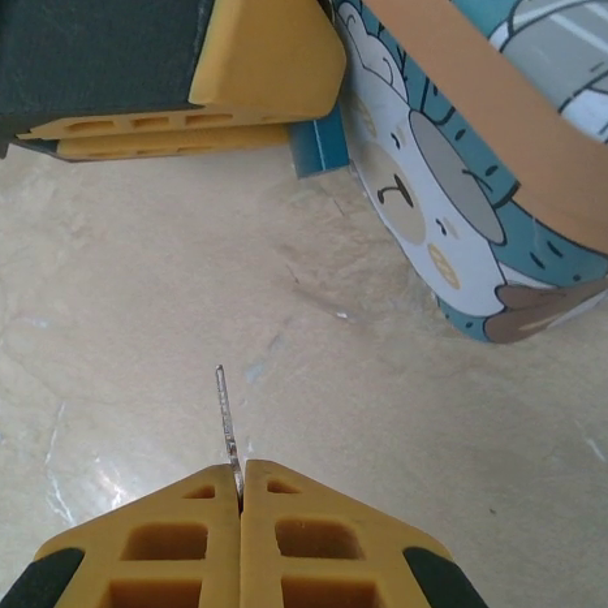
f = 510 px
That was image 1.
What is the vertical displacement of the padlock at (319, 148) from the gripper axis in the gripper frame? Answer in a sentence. Moving 5 cm up aligns it.
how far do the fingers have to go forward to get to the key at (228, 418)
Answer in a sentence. It's 6 cm.
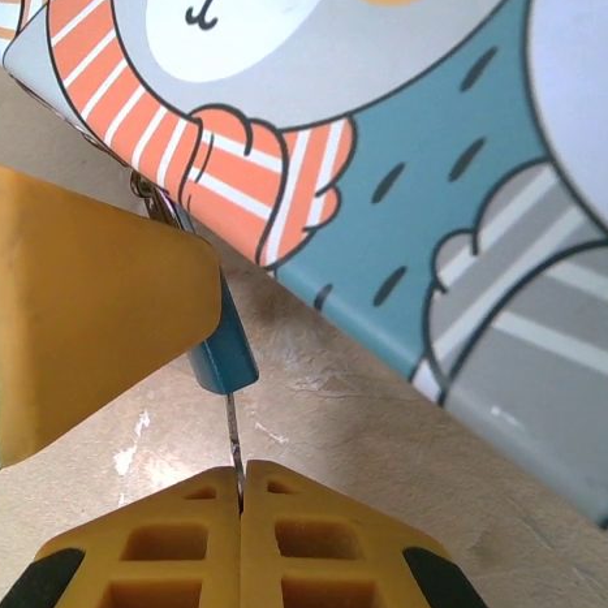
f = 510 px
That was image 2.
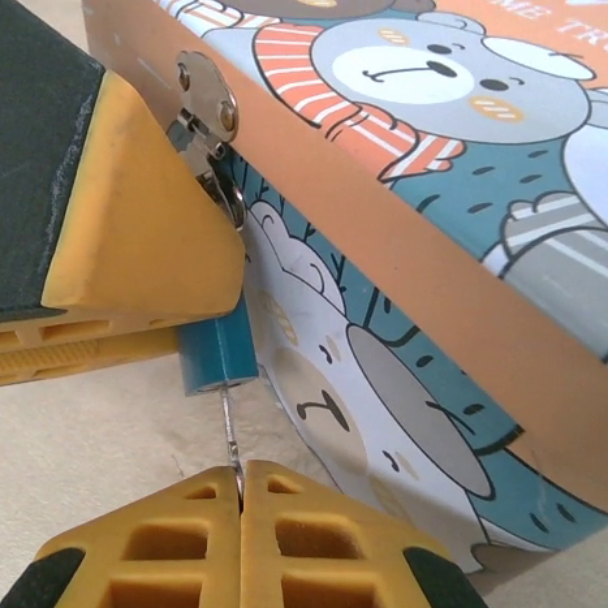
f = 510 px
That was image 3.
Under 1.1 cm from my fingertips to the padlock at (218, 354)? no
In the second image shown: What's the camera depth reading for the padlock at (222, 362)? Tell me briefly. Looks like 9 cm.
